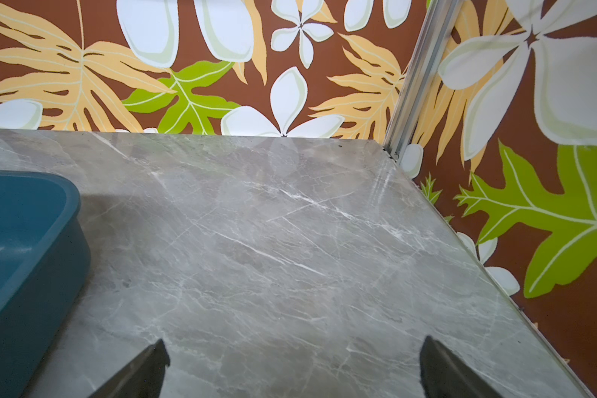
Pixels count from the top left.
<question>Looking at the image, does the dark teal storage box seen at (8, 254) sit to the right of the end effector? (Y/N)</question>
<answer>N</answer>
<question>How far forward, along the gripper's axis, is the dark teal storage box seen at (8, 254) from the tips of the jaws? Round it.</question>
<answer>Roughly 12cm ahead of the tips.</answer>
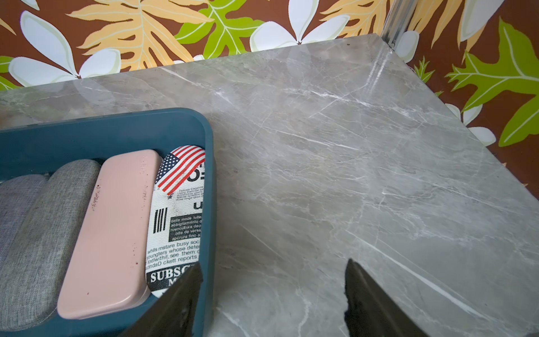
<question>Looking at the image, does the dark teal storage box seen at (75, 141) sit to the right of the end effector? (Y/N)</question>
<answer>N</answer>
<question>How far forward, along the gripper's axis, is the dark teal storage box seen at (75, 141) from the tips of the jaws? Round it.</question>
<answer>Roughly 16cm ahead of the tips.</answer>
